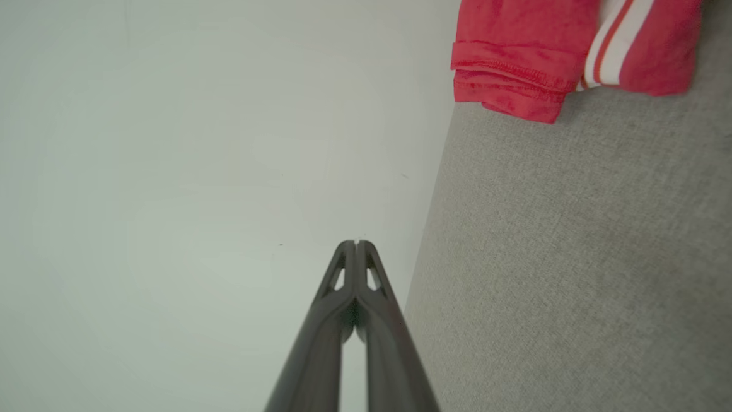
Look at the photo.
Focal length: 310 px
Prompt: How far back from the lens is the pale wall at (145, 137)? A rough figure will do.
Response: Roughly 0.43 m.

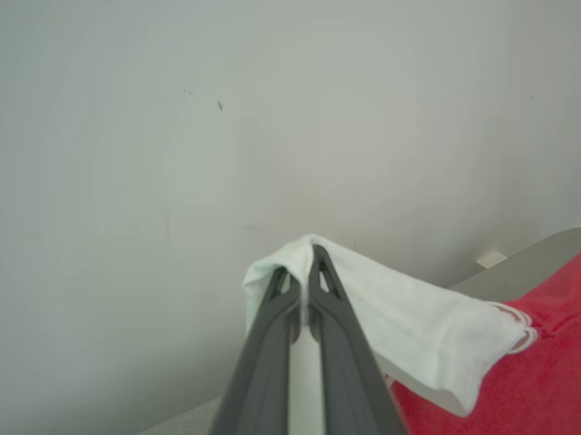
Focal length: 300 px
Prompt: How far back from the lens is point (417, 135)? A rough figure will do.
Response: Roughly 0.37 m.

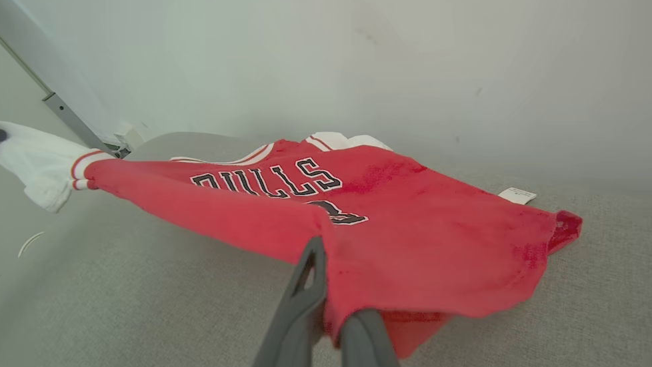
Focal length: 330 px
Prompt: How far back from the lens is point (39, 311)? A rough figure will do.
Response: Roughly 0.38 m.

